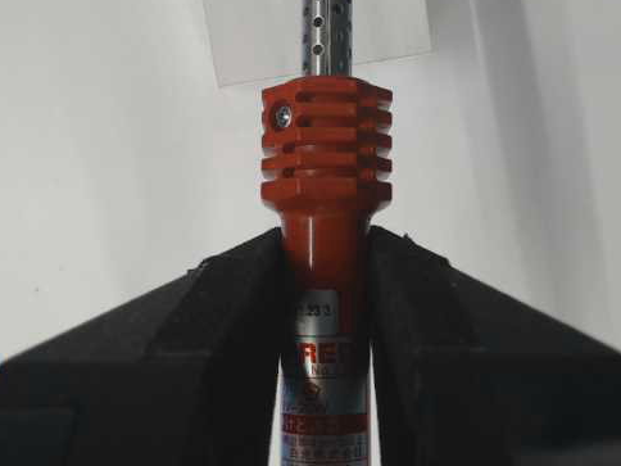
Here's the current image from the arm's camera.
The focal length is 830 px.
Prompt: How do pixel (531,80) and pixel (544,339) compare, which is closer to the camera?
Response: Looking at pixel (531,80) and pixel (544,339), the camera sits closer to pixel (544,339).

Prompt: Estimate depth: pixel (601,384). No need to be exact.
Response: In camera coordinates, pixel (601,384) has a depth of 8 cm.

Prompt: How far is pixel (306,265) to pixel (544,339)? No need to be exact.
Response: Measured in 3D, the distance from pixel (306,265) to pixel (544,339) is 6 cm.

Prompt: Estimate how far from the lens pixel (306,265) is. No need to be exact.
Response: Relative to the camera, pixel (306,265) sits at a depth of 15 cm.

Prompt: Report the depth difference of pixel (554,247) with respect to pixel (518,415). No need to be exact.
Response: Relative to the camera, pixel (554,247) is deeper than pixel (518,415) by 16 cm.

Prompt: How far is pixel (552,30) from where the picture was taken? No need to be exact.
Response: The z-distance from the camera to pixel (552,30) is 22 cm.

